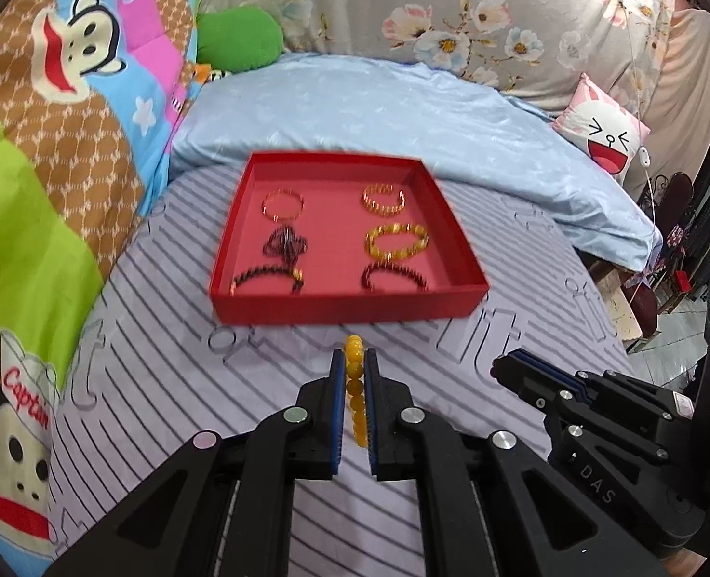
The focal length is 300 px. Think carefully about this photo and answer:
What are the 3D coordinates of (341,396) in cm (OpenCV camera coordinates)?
(-0.4, 3.5, 9.1)

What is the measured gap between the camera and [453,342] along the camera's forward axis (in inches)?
10.53

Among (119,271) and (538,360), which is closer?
(538,360)

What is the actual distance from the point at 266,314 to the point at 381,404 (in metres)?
0.173

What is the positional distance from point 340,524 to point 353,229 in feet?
0.987

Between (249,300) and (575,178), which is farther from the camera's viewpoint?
(575,178)

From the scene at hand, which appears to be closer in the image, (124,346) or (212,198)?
(124,346)

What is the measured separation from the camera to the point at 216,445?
0.064 metres

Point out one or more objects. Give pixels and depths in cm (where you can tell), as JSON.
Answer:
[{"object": "pink cat cushion", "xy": [605, 131]}, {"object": "light blue pillow", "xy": [378, 107], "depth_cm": 55.8}, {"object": "yellow bead bracelet", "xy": [355, 392]}, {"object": "grey striped cloth", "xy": [161, 377], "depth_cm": 20.6}, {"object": "red tray", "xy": [344, 307], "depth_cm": 24.0}]

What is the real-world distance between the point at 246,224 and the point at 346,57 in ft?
3.104

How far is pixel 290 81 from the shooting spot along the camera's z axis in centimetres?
63.5

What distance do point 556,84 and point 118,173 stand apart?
4.801 feet

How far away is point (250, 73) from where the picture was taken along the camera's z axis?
2.249ft

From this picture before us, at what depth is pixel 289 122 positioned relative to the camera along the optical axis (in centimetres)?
44.5

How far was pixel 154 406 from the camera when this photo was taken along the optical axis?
190 millimetres

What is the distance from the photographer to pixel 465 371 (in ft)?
0.821

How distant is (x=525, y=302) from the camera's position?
31.0 centimetres

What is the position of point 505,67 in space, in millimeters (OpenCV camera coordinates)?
(619, -895, 838)
